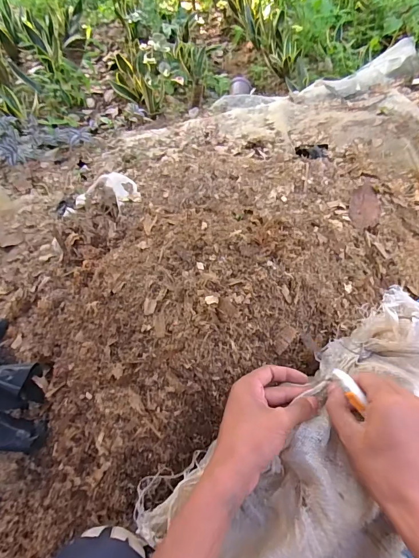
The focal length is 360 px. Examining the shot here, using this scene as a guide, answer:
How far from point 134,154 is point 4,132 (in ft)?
1.824

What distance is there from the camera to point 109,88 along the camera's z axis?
2556 mm

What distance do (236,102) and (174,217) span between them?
102.6 cm

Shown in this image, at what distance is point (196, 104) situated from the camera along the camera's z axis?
161.3cm

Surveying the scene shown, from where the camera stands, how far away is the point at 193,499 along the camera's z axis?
311 millimetres

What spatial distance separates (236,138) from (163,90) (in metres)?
0.984

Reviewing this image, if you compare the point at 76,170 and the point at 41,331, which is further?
the point at 76,170

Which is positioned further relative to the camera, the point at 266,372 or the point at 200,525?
the point at 266,372

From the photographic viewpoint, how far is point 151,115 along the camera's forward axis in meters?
2.010

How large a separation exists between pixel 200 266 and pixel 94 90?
2517mm

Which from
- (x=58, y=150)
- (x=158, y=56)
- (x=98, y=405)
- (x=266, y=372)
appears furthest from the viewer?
(x=158, y=56)

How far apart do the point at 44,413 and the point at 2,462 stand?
0.419 ft

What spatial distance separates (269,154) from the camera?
1265 millimetres

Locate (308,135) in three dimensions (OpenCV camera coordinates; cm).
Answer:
(36.0, -52.3, 130.5)

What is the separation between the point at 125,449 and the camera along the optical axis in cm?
51.1

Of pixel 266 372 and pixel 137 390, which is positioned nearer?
pixel 266 372

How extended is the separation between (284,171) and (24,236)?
32.50 inches

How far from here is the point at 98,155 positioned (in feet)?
4.747

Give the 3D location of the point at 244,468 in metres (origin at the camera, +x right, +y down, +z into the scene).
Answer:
(0.032, 0.173, 0.327)

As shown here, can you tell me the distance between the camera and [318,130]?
1.321 m

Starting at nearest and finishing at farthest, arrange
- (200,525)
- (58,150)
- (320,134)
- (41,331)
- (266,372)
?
(200,525), (266,372), (41,331), (320,134), (58,150)

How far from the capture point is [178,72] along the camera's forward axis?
2182 mm

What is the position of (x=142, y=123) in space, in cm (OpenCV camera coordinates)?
(-38.7, -90.4, 207.2)
